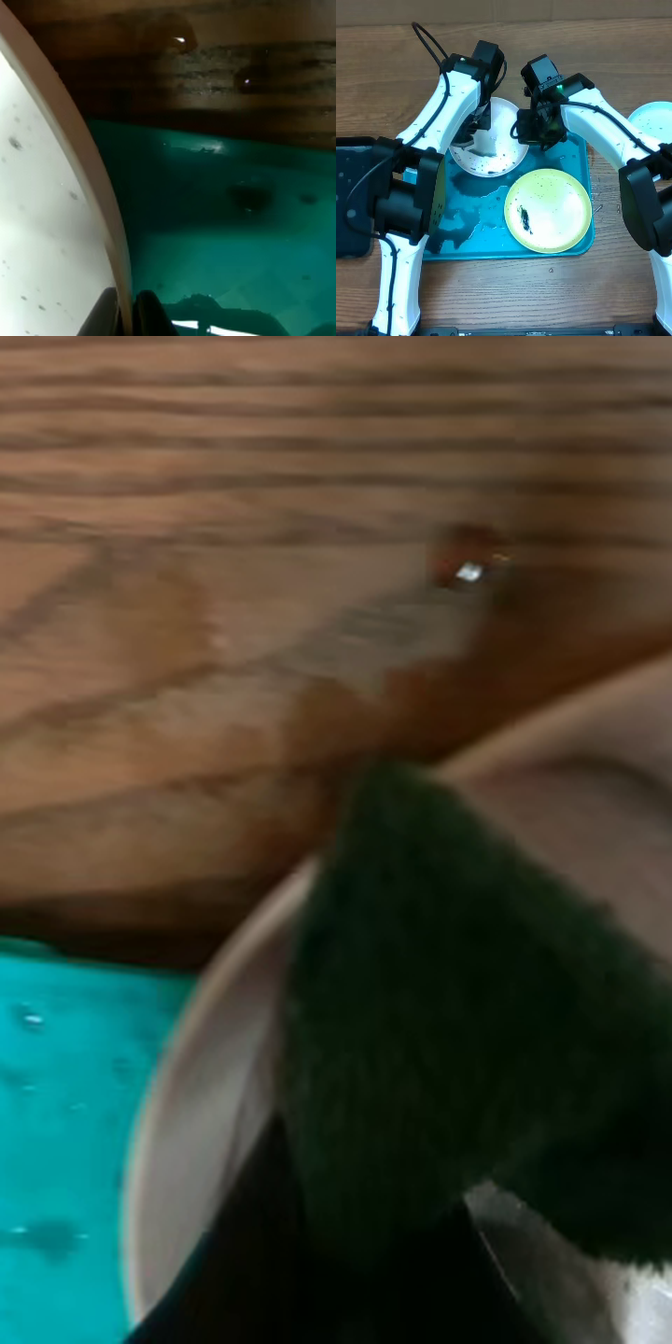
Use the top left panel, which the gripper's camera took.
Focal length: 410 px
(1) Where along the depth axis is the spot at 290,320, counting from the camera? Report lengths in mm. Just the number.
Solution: 116
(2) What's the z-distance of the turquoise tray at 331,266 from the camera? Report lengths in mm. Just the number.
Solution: 109
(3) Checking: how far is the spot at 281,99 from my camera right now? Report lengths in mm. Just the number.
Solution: 103
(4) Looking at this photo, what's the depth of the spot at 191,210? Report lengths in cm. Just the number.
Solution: 11.4
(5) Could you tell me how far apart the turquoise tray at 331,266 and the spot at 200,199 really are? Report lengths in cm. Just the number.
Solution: 3.8
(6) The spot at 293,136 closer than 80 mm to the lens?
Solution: No
